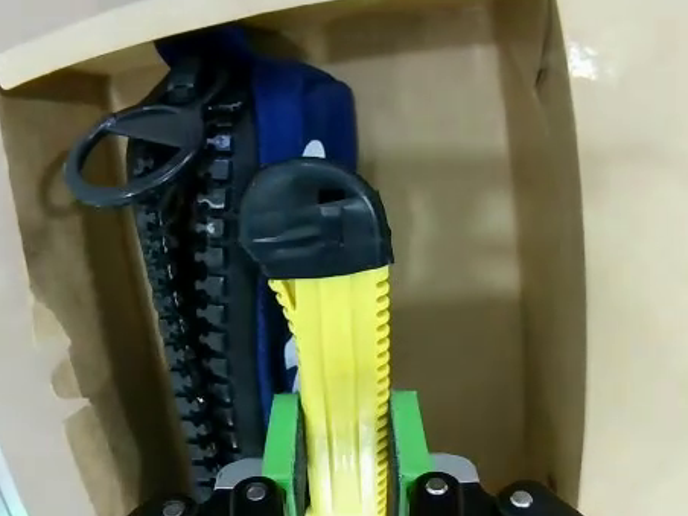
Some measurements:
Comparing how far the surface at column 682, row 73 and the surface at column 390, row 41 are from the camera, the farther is the surface at column 390, row 41.
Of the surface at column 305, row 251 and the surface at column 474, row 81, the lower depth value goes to the surface at column 305, row 251.
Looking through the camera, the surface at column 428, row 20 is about twenty-two centimetres away.
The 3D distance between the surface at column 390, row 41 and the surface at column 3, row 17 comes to twenty centimetres.
